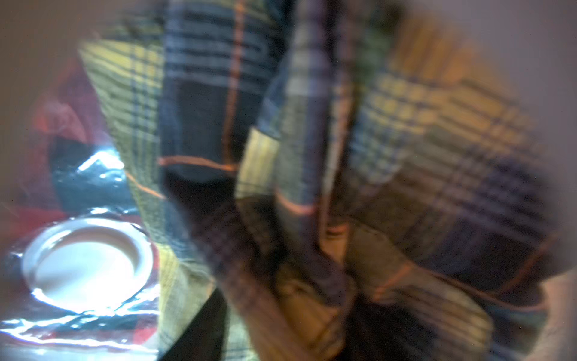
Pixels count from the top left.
Say how far the point at [408, 347] is from the point at [102, 58]. (Unit: inches) Just the number.
Answer:
6.5
Give me the range from the camera to the point at [343, 317]. (Unit: inches) Just the number.
Answer:
2.8
How far away does the point at [351, 311] sit from the point where this was shot in inches? Just the number.
Answer:
2.9
